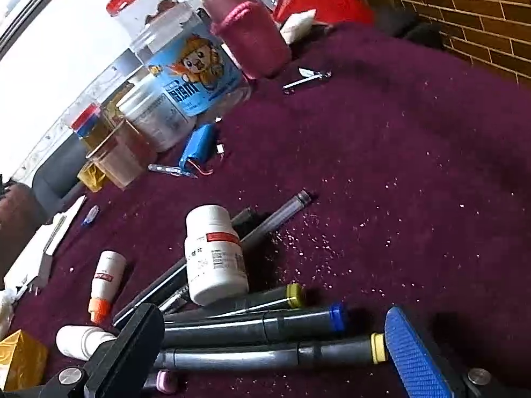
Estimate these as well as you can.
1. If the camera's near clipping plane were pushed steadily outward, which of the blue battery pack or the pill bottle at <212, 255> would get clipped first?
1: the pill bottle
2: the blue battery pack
1
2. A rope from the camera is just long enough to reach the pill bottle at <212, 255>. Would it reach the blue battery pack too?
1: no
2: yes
1
